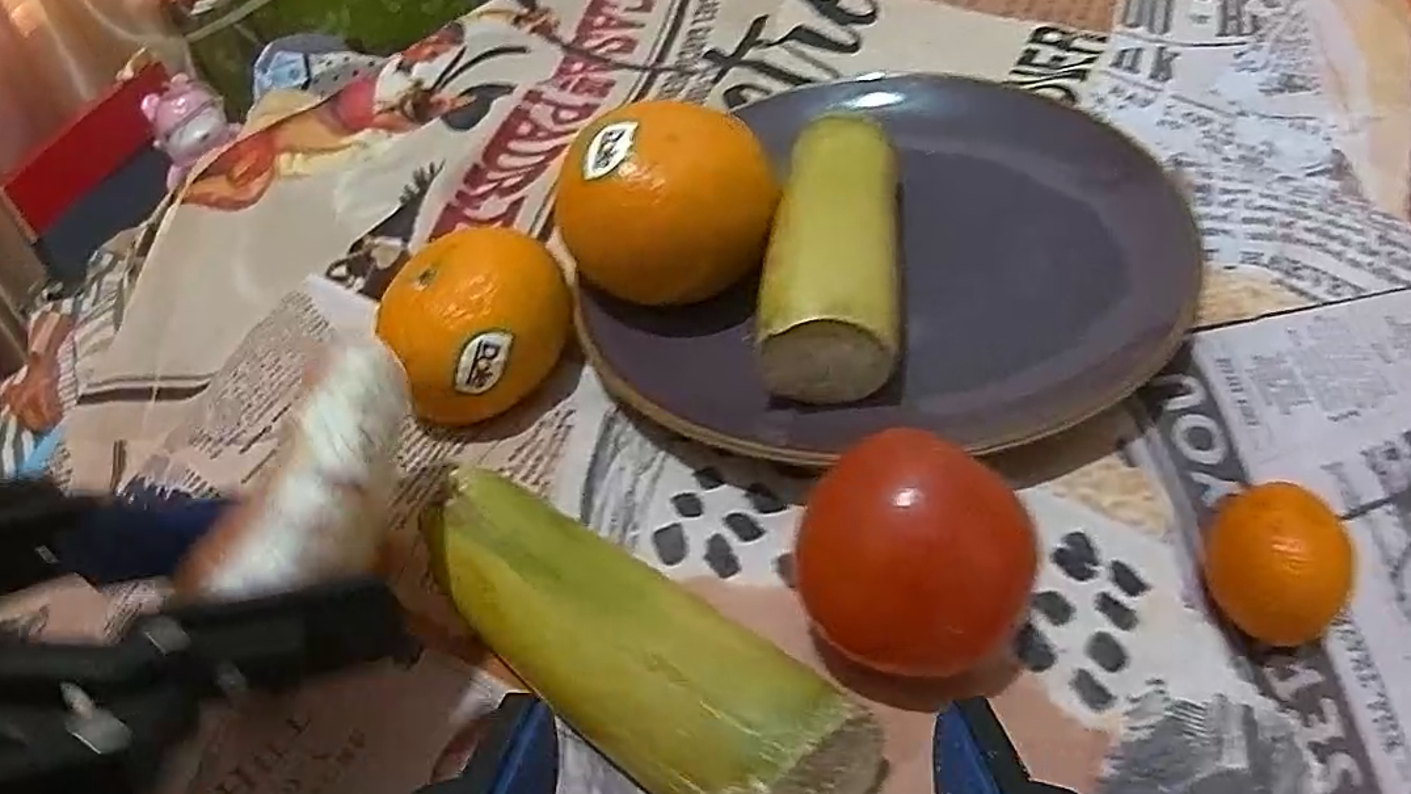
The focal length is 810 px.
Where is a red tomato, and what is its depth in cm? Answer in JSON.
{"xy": [912, 557], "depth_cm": 13.9}
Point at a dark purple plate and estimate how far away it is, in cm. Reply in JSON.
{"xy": [1051, 243], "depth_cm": 22.9}
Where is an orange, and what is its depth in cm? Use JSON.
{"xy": [665, 202], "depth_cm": 20.7}
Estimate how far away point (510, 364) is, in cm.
21.6
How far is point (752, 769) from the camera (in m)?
0.12
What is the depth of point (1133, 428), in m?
0.19
